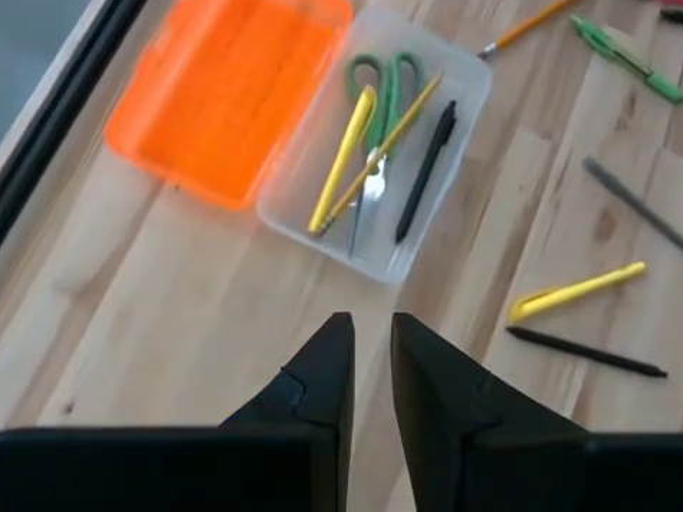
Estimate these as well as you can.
Someone facing the camera is told to glance toward the bright orange lid. With 12 o'clock straight ahead, should they glance nearer 3 o'clock or 9 o'clock? 3 o'clock
Which way does the bright orange lid travel if it's shoved inward, toward the photo's middle, right or left? right
